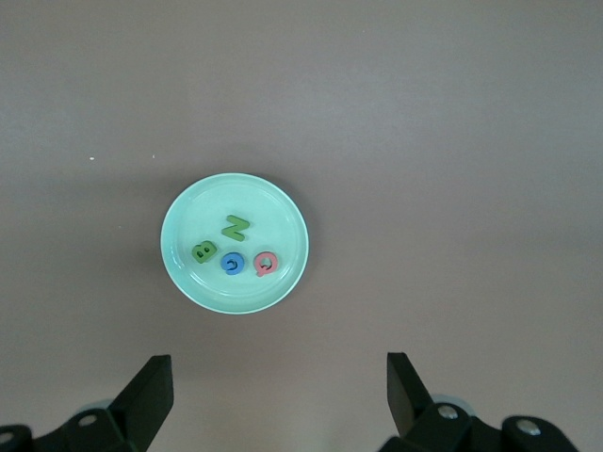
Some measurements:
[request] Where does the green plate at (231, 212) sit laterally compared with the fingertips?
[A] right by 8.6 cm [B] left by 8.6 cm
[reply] [B] left by 8.6 cm
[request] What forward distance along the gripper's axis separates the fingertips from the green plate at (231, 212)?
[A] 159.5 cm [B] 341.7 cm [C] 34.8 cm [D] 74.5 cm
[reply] [C] 34.8 cm
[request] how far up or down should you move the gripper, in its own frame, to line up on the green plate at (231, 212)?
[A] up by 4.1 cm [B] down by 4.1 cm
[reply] [A] up by 4.1 cm
